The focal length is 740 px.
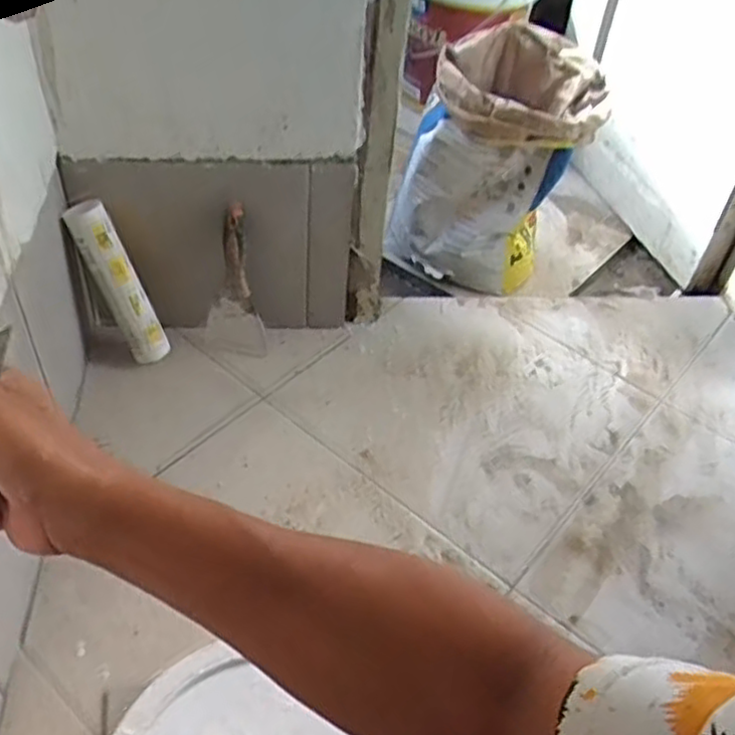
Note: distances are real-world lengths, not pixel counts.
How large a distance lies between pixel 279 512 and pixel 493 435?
1.046 ft

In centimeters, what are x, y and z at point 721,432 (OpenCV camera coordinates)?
(51.7, 9.5, 107.9)

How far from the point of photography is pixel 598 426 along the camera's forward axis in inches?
41.74

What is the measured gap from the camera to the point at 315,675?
0.364 metres

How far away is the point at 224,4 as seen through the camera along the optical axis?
79.7 cm

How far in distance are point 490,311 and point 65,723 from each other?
84.5 centimetres

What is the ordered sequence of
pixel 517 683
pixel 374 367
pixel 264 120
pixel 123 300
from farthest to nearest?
pixel 374 367 → pixel 123 300 → pixel 264 120 → pixel 517 683

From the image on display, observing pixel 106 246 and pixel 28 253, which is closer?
pixel 28 253

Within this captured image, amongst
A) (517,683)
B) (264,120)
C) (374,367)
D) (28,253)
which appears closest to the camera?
(517,683)

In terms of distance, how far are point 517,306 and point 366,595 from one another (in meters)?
0.954

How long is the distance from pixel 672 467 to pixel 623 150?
761 mm

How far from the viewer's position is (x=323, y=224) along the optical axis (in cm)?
102.0

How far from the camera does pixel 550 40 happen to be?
1.101m

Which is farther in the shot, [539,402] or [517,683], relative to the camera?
[539,402]

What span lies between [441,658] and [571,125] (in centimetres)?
91.5

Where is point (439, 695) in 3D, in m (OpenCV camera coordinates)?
(0.034, 0.153, 0.345)

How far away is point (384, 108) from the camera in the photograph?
92.0cm

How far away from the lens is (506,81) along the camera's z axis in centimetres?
119.5

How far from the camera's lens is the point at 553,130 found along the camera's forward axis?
1055 mm

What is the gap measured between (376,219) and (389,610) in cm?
76.8

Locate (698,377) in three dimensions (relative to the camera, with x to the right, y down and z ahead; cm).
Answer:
(51.2, 1.6, 114.5)

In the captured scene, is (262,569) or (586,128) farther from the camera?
(586,128)

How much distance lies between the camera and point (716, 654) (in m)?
0.830
